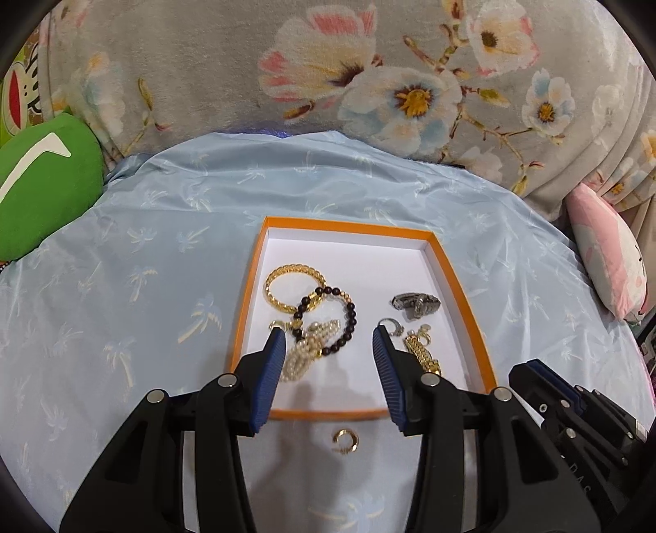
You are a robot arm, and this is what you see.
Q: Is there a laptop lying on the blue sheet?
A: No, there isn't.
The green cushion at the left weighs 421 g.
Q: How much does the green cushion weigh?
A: 421 g
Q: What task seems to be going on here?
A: A gripper seems to be sorting small pieces of jewellery into or out of a tray.
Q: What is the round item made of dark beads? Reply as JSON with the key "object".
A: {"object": "bracelet"}
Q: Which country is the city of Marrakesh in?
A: Morocco
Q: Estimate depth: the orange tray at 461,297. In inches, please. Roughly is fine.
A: 9
